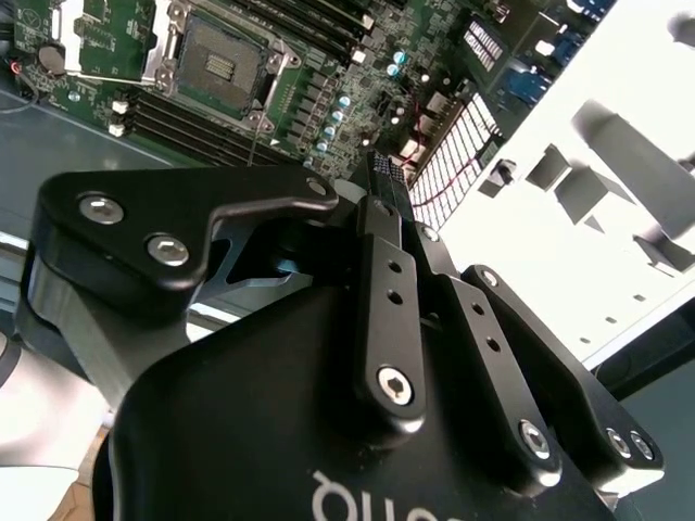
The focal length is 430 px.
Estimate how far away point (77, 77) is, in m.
0.33
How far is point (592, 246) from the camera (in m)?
0.42
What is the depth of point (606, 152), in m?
0.33
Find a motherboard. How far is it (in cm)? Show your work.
Location: (315, 84)
Opposite edges: (38, 89), (456, 89)
Apparent size = 456 - 38 = 418 px
Real size ≈ 32.2 cm
Distance from the camera = focal length · real size / apparent size = 430 · 32.2 / 418 = 33.1 cm
